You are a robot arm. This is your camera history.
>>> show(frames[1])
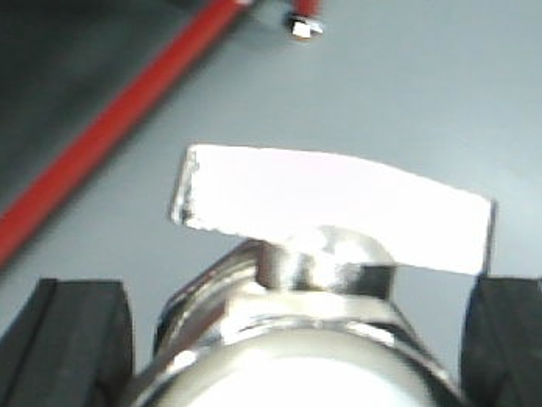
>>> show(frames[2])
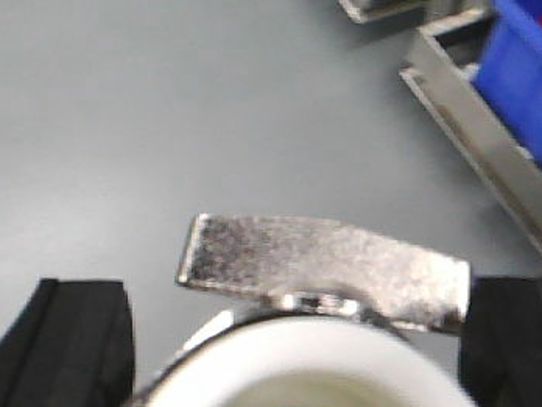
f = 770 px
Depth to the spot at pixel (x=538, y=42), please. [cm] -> 99 cm.
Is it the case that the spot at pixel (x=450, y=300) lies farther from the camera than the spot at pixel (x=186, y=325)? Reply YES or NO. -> NO.
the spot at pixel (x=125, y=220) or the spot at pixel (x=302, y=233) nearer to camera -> The spot at pixel (x=302, y=233).
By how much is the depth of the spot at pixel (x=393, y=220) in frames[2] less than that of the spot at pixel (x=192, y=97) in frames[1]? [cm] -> 19 cm.
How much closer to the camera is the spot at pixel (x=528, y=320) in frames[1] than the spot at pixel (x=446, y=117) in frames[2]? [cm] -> 116 cm.
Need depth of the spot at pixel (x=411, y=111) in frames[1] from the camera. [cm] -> 141 cm.
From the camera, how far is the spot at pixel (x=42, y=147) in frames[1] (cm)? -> 138 cm.
